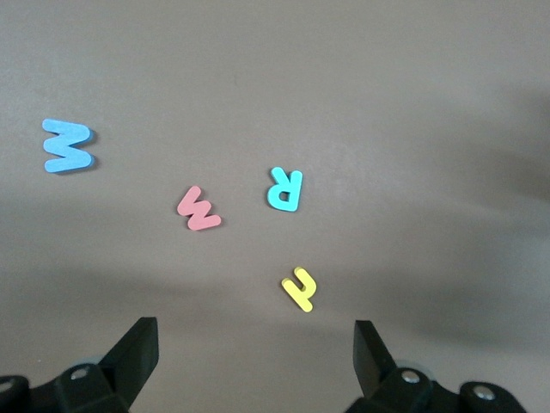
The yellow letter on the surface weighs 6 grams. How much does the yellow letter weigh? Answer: 6 grams
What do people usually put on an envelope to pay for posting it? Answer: A postage stamp
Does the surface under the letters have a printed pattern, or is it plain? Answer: It is plain, with only soft shadows and a faint sheen.
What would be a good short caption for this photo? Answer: Four colourful toy letters lie scattered on a grey surface in front of a robot gripper.
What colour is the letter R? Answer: Turquoise
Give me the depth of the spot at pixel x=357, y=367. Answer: Approx. 14.4 cm
